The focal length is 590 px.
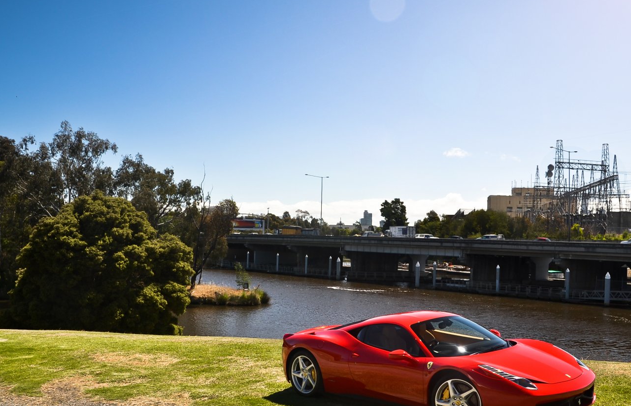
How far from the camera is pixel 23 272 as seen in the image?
92.2ft

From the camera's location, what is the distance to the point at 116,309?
88.3 feet

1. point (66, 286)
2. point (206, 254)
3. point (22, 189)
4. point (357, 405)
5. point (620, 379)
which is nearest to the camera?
point (357, 405)

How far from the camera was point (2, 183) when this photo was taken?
53.4 metres

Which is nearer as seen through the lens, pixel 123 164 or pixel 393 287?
pixel 123 164

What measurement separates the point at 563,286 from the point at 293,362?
63.3m

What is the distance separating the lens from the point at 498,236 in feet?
247

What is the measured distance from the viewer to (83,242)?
28.1 metres

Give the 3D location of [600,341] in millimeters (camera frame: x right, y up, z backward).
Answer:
(16845, -8214, -35163)

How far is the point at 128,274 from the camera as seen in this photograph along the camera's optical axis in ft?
92.3

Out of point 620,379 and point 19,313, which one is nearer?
point 620,379

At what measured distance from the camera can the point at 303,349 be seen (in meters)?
8.79

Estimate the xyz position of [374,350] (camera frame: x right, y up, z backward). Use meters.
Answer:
(0.80, -2.01, -7.99)

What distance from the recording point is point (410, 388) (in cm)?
749

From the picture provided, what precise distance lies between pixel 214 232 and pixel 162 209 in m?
8.24

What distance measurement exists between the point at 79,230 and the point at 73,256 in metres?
2.10

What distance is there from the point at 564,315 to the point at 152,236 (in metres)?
32.3

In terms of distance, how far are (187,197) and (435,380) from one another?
54028mm

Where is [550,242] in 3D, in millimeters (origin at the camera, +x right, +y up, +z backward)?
(23075, -3912, -58286)

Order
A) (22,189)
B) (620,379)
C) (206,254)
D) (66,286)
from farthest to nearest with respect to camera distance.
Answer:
(206,254) > (22,189) > (66,286) > (620,379)

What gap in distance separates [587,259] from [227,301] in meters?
34.8

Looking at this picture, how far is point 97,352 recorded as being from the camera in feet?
41.7

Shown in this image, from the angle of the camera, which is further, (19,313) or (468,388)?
(19,313)
